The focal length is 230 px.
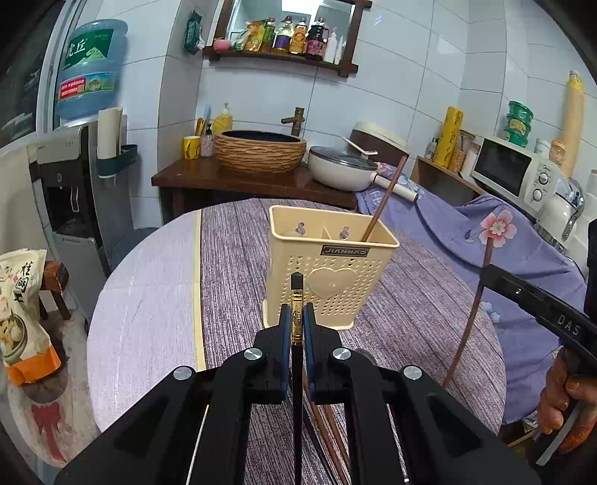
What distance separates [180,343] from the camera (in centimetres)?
25.0

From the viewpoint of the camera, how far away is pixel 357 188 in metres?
0.834

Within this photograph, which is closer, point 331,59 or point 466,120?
point 331,59

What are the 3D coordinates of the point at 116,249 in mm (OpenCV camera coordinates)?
(-738, -6, 713)

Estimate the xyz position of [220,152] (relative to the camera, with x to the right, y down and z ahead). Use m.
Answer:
(-0.292, -0.372, 0.772)

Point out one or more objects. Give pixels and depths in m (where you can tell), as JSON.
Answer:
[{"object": "gold band", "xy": [297, 299]}, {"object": "white pot", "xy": [341, 166], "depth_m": 0.762}, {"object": "water dispenser", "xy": [71, 179]}, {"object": "microwave", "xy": [515, 170]}, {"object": "table", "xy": [231, 283], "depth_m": 0.357}, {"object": "cream perforated utensil holder", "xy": [330, 260], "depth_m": 0.236}]

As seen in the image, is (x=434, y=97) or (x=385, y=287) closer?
(x=385, y=287)

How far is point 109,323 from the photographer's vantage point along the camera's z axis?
0.234 metres

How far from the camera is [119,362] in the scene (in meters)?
0.197

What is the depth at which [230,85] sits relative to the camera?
2.956 ft

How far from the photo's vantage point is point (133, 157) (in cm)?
63.3

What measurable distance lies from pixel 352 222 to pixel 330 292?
95mm

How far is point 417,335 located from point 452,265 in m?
0.504

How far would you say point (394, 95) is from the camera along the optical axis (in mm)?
963

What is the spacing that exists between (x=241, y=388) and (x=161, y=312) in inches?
11.26

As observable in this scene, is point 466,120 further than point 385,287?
Yes

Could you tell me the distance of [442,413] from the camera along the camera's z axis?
4.7cm

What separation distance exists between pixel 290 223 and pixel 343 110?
105.1 centimetres
